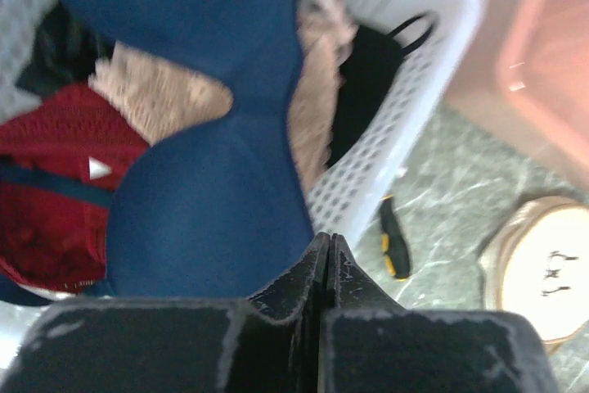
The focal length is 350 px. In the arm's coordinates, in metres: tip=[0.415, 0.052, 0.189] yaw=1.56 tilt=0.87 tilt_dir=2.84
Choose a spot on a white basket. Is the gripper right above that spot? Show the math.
White basket: pixel (345, 196)
Spot straight below the gripper: (306, 224)
Gap right in the picture: about 0.038 m
Gap up in the picture: about 0.012 m
Picture right, in the arm's axes = (cos(yaw), sin(yaw)) = (cos(1.56), sin(1.56)) = (0.011, 1.000)
Picture up, in the arm's axes = (-sin(yaw), cos(yaw)) = (-1.000, 0.011)
Move = gap right * picture right + gap up * picture up = 0.038 * (0.011, 1.000) + 0.012 * (-1.000, 0.011) = (-0.012, 0.038) m
Target = tip + move = (0.415, 0.052) + (-0.012, 0.038) = (0.403, 0.090) m
Length of the move = sqrt((-0.012)^2 + 0.038^2) = 0.040 m
Lined up (within 0.02 m)? 0.040 >= 0.02, so no
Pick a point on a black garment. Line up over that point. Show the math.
Black garment: pixel (68, 45)
Spot straight below the gripper: (306, 224)
Gap right in the picture: about -0.131 m
Gap up in the picture: about 0.103 m
Picture right, in the arm's axes = (cos(yaw), sin(yaw)) = (cos(1.56), sin(1.56)) = (0.011, 1.000)
Picture up, in the arm's axes = (-sin(yaw), cos(yaw)) = (-1.000, 0.011)
Move = gap right * picture right + gap up * picture up = -0.131 * (0.011, 1.000) + 0.103 * (-1.000, 0.011) = (-0.104, -0.130) m
Target = tip + move = (0.415, 0.052) + (-0.104, -0.130) = (0.311, -0.078) m
Length of the move = sqrt((-0.104)^2 + (-0.130)^2) = 0.166 m
Lined up before the move (within 0.02 m)? 0.166 >= 0.02, so no
